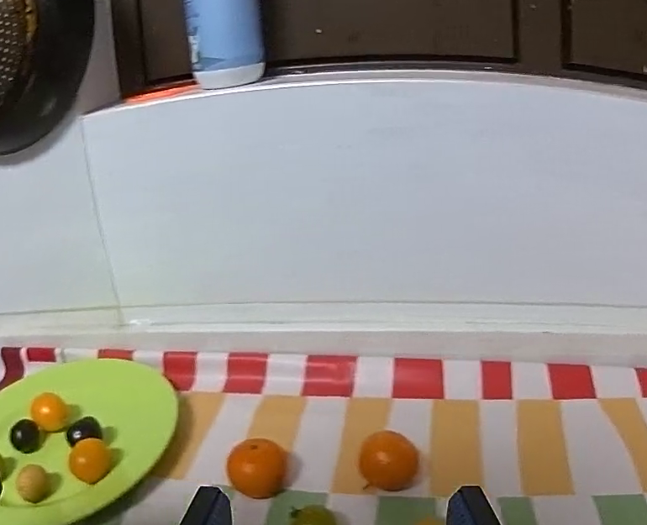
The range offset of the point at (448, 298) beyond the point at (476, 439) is 7.9 centimeters.
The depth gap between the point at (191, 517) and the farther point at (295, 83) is 28.3 centimeters.
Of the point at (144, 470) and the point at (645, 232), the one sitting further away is the point at (645, 232).
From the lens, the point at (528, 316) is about 41.9 centimeters away.
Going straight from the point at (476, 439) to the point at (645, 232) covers 23.1 centimeters.
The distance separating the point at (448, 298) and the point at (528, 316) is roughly 7.2 centimeters.
